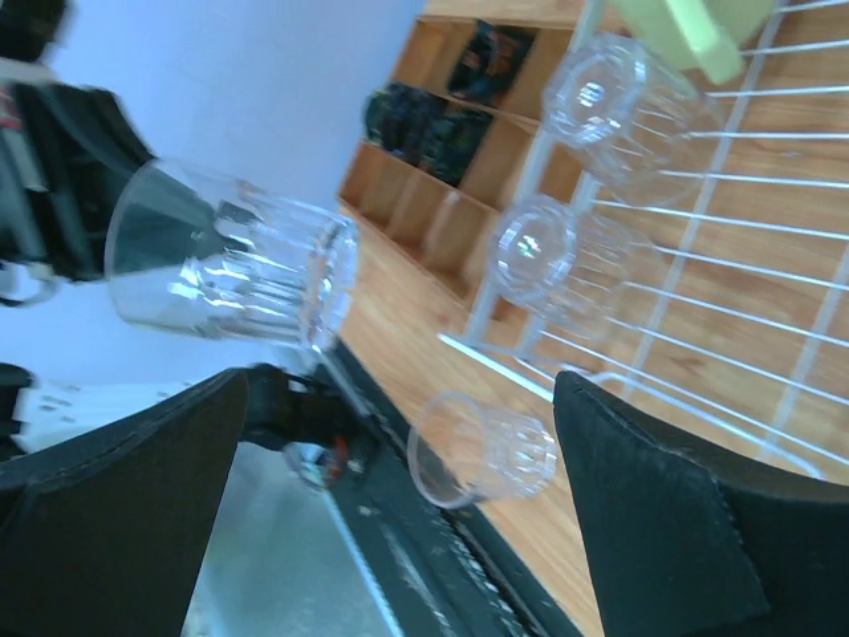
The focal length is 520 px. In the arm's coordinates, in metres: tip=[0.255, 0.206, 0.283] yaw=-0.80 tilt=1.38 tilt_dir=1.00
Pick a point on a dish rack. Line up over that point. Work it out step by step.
Dish rack: pixel (735, 354)
Spot straight below the gripper: (744, 461)
Offset right in the image: about 0.010 m
Offset up in the image: about 0.066 m
Image right, in the arm's axes = (cos(yaw), sin(yaw)) = (cos(-0.80), sin(-0.80)) = (0.697, -0.717)
Image up, in the arm's axes = (-sin(yaw), cos(yaw)) = (0.717, 0.697)
Move = offset right * image right + offset up * image up = 0.010 * (0.697, -0.717) + 0.066 * (0.717, 0.697) = (0.054, 0.039) m
Goal = tip + move = (0.255, 0.206) + (0.054, 0.039) = (0.309, 0.245) m
Length of the move = sqrt(0.054^2 + 0.039^2) = 0.067 m
Lined up before the move (within 0.02 m)? 0.067 >= 0.02, so no
